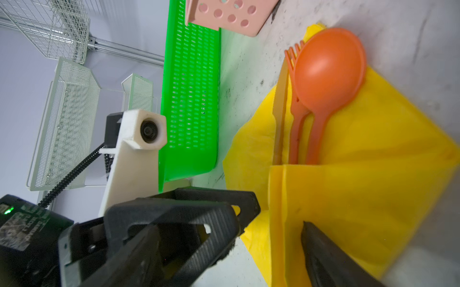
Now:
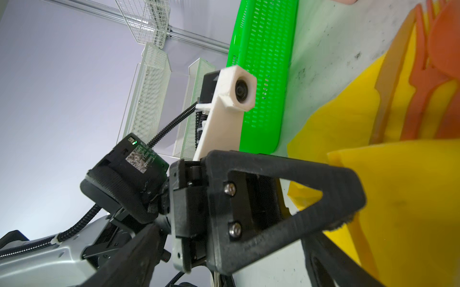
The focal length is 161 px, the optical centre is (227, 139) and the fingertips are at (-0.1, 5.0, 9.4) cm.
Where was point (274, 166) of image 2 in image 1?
[172, 212]
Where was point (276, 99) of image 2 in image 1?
[208, 118]
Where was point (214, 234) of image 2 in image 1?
out of view
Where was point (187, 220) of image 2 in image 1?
out of view
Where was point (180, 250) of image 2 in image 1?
out of view
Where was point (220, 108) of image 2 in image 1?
[127, 152]
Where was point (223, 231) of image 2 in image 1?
out of view
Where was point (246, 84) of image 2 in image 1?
[154, 123]
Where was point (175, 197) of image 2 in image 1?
[67, 274]
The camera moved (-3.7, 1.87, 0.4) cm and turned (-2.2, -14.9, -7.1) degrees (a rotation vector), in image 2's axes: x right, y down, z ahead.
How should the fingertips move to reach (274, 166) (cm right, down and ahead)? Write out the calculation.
In image 1: (172, 212)
Lens distortion: small
With the camera's turn undone = (172, 212) rotated by (2.2, 14.9, 7.1) degrees = (209, 196)
Shift in x = 209 - 274 = -65 px
Pixels from centre = 209 - 227 = -18 px
Depth = (focal length * move right - pixels from centre * move ahead) / shift = (161 * (-3.7) - (-18) * 0.4) / (-65) = (-595.7 - (-7.2)) / (-65) = -588.5 / (-65) = 9.1 cm
Right of the camera = (x - centre x) * depth / focal length = (274 - 227) * 9.1 / 161 = 2.7 cm
Down from the camera = (y - centre y) * depth / focal length = (166 - 139) * 9.1 / 161 = 1.5 cm
Offset = (right, down, depth) - fingertips = (2.7, 1.5, 9.1) - (-0.1, 5.0, 9.4) = (2.8, -3.5, -0.3) cm
If I closed now, would that point be between the fingertips? no
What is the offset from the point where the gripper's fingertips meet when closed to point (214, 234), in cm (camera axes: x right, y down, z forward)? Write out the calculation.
In image 1: out of view, so can't triangulate
Depth by eye ~ 9.2 cm
Right of the camera ~ -0.7 cm
Down from the camera ~ 5.1 cm
Offset = (right, down, depth) - fingertips = (-0.7, 5.1, 9.2) - (-0.1, 5.0, 9.4) = (-0.6, 0.1, -0.2) cm
If I closed now, would that point be between the fingertips? yes
